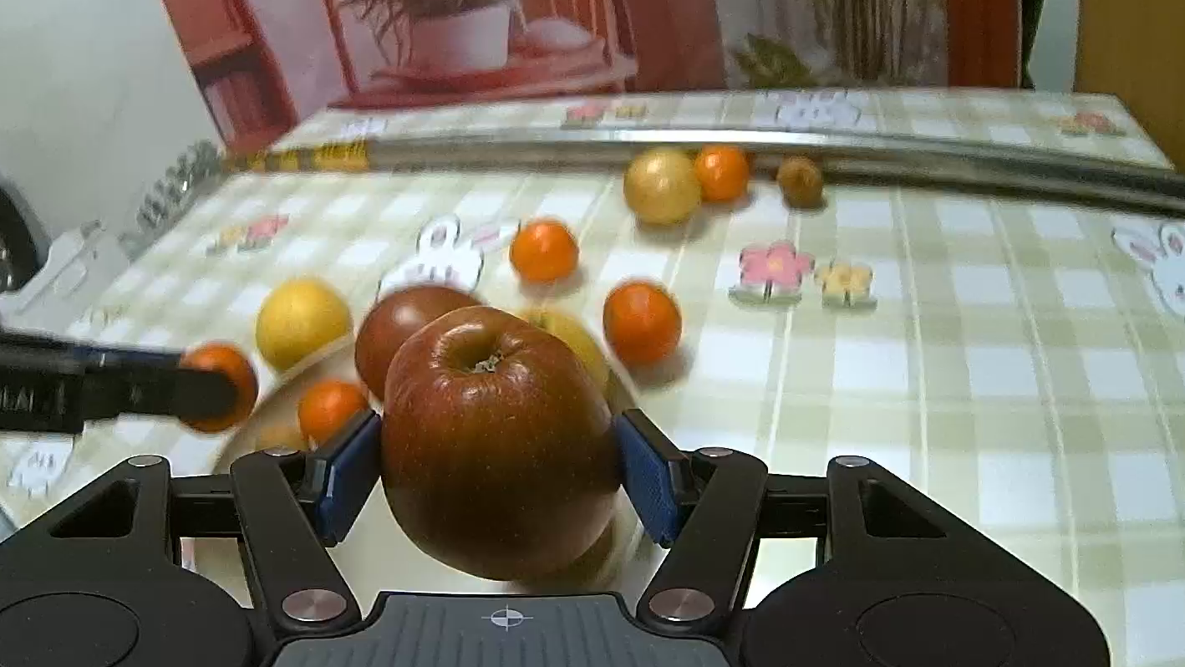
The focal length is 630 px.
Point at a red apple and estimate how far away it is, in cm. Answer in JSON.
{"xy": [499, 435], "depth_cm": 11.4}
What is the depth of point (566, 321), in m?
0.227
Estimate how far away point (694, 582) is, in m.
0.062
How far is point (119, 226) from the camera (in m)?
1.277
